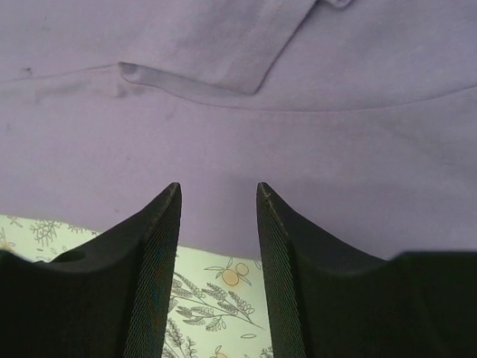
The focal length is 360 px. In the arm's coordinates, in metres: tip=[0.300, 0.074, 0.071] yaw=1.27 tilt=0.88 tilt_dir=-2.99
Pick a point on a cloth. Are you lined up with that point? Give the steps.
Cloth: pixel (322, 61)
Where the gripper would land if lowered straight down: (268, 169)
Error right in the image ≈ 0.029 m
Error up in the image ≈ 0.058 m
Image right, in the arm's axes = (cos(yaw), sin(yaw)) = (cos(1.27), sin(1.27)) = (0.296, 0.955)
Image up, in the arm's axes = (-sin(yaw), cos(yaw)) = (-0.955, 0.296)
Move = error right * image right + error up * image up = 0.029 * (0.296, 0.955) + 0.058 * (-0.955, 0.296) = (-0.047, 0.045) m
Goal = tip + move = (0.300, 0.074) + (-0.047, 0.045) = (0.253, 0.119) m
Distance to move = sqrt((-0.047)^2 + 0.045^2) = 0.065 m
Lined up (within 0.02 m)? 0.065 >= 0.02, so no
